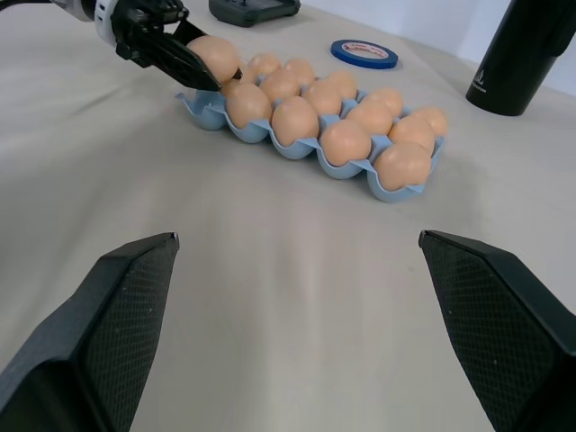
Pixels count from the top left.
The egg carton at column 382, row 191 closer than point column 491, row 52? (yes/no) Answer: yes
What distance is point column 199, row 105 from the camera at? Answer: That's 32 cm.
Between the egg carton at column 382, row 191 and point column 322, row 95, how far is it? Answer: About 11 cm, straight-line.
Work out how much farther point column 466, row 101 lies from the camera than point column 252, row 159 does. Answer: About 19 cm.
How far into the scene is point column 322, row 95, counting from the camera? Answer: About 34 cm from the camera.
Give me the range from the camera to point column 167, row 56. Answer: Maybe 30 cm.
